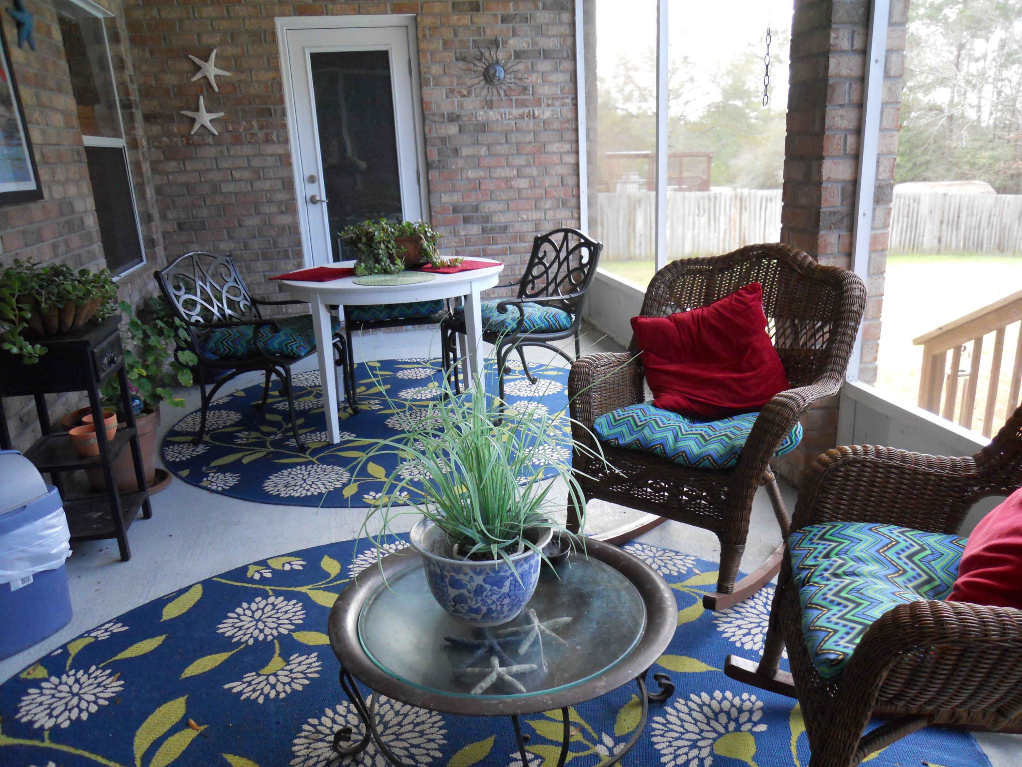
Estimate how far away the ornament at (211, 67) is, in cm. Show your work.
Edges: (214, 48), (214, 91)
True size ≈ 28.7 cm
Size in the image = 91 - 48 = 43 px
Focal length ≈ 830 px
Distance = focal length × true size / size in the image = 830 × 28.7 / 43 = 554.0 cm
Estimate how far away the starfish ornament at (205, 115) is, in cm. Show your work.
Edges: (186, 110), (217, 135)
True size ≈ 27.1 cm
Size in the image = √((217 - 186)² + (135 - 110)²) = 40 px
Distance = focal length × true size / size in the image = 830 × 27.1 / 40 = 562.3 cm
